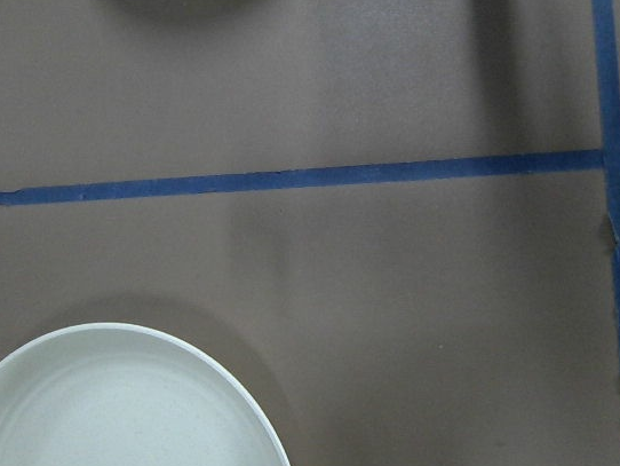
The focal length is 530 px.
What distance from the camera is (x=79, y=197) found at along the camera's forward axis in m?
0.311

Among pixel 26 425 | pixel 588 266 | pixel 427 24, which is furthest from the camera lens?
pixel 26 425

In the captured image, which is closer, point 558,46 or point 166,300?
point 558,46

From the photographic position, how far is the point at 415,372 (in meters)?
0.268

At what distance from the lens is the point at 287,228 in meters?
0.286

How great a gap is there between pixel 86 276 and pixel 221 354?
0.301 feet

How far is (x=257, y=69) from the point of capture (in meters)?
0.295

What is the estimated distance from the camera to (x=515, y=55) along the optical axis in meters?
0.269

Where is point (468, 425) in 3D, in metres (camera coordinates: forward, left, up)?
(0.262, -0.079, -0.096)

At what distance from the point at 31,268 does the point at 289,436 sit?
179 mm

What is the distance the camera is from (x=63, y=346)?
11.25 inches

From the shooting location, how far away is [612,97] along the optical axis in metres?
0.258

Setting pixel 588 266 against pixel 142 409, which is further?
pixel 142 409

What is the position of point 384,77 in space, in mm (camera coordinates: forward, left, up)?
(281, -40, 83)

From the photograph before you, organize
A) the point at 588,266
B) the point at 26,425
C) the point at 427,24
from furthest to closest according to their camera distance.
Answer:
1. the point at 26,425
2. the point at 427,24
3. the point at 588,266

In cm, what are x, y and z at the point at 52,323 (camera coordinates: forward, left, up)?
(31.2, 14.9, -5.2)

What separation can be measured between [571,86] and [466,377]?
15.6 cm

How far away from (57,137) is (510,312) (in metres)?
0.272

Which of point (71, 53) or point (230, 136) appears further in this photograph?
point (71, 53)

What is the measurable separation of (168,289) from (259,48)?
143 mm

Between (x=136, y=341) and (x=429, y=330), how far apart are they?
15.2 centimetres

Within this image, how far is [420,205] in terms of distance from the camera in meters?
0.273

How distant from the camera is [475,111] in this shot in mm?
271
